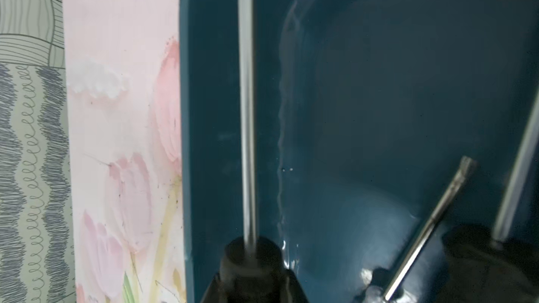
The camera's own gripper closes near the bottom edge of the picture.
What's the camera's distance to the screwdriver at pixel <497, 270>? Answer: ~8.2 cm
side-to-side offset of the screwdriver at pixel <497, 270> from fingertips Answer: 7.9 cm right
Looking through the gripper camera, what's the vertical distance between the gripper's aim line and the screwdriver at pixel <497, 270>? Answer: 1.6 cm up
